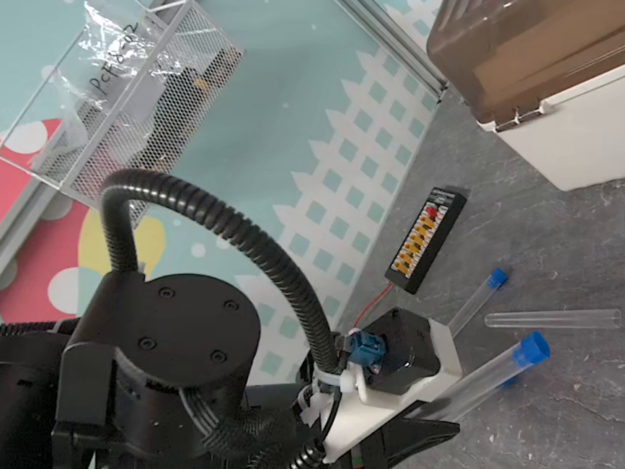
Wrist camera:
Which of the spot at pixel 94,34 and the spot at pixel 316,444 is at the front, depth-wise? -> The spot at pixel 316,444.
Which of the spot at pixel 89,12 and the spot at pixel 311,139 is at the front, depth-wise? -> The spot at pixel 89,12.
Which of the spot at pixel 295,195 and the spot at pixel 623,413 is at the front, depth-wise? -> The spot at pixel 623,413.
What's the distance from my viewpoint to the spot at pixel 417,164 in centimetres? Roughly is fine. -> Roughly 82 centimetres.
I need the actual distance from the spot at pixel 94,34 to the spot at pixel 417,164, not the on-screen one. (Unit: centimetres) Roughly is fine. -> Roughly 47 centimetres.
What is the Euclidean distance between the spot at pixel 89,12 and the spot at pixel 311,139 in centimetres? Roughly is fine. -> Roughly 33 centimetres.
